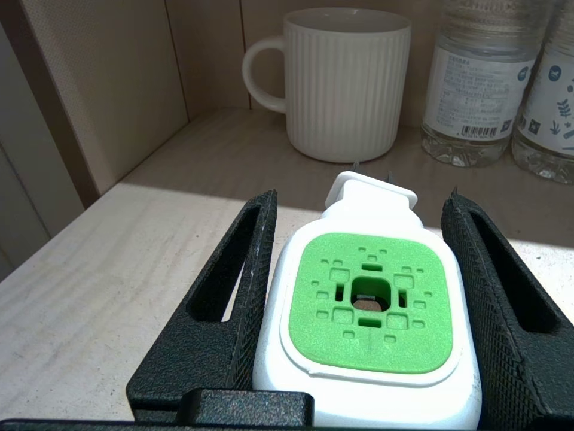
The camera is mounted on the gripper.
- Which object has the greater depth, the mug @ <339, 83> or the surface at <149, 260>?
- the mug @ <339, 83>
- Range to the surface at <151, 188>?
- 287mm
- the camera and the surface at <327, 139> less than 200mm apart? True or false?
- false
